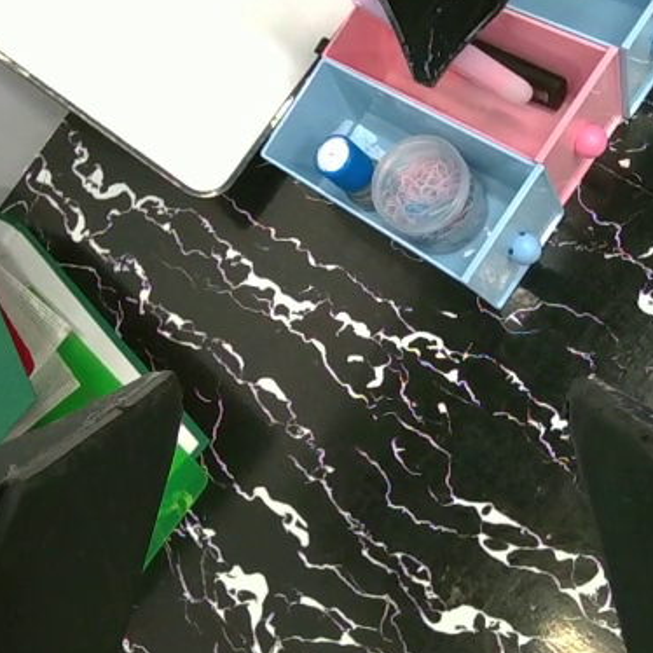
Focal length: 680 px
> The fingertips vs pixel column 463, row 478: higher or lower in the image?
Higher.
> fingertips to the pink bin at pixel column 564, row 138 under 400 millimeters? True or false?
True.
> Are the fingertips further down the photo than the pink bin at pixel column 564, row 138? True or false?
True.
